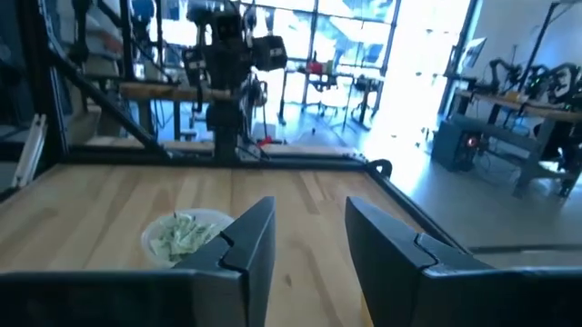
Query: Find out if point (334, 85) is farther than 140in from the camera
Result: yes
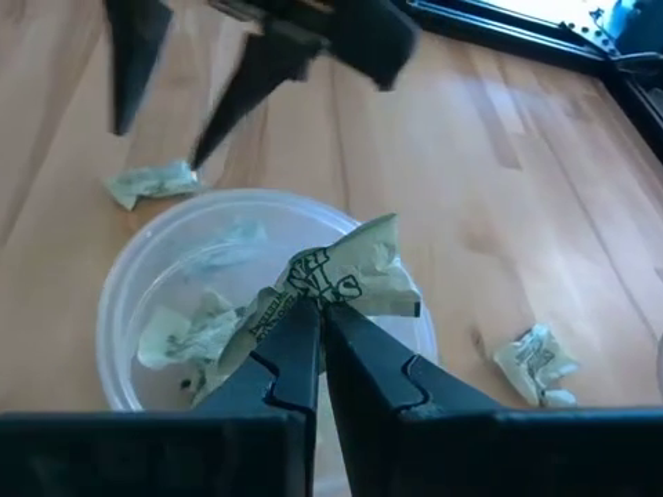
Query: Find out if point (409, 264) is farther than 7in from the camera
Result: yes
